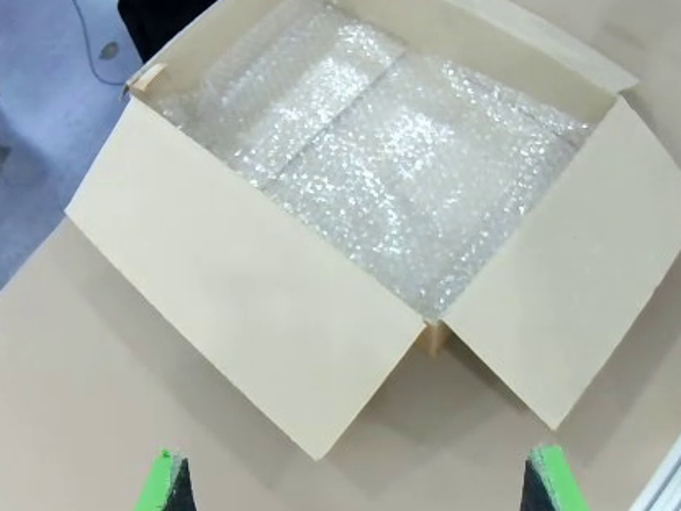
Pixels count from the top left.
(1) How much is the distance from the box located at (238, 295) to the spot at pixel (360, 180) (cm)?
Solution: 17.3
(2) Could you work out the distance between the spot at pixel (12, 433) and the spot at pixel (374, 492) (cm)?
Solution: 35.6
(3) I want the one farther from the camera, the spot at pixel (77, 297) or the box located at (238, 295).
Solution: spot at pixel (77, 297)
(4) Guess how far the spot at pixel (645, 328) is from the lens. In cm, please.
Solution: 47.5
